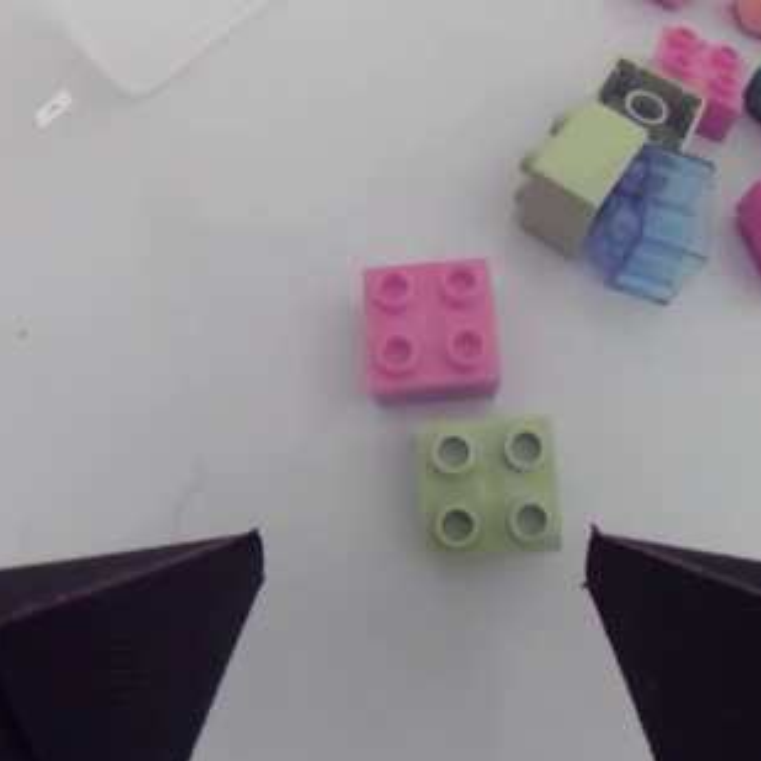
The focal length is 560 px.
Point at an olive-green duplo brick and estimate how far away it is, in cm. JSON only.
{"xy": [575, 168], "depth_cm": 12.5}
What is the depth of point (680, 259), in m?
0.123
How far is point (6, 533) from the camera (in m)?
0.146
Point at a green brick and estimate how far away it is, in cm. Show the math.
Pixel: (486, 459)
Edge pixels: (422, 491), (555, 483)
Span in pixels = √((555 − 422)² + (491 − 483)²) = 133 px
Physical span ≈ 3.1 cm
Distance from the camera = focal length × physical span / span in pixels = 560 × 3.1 / 133 = 13.1 cm
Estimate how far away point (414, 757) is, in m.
0.129
